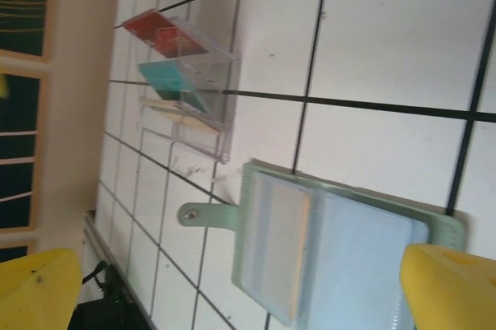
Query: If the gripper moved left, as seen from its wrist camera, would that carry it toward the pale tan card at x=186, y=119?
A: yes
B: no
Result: A
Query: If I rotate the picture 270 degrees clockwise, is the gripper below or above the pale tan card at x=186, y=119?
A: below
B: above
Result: B
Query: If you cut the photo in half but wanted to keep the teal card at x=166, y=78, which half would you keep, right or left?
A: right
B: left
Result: B
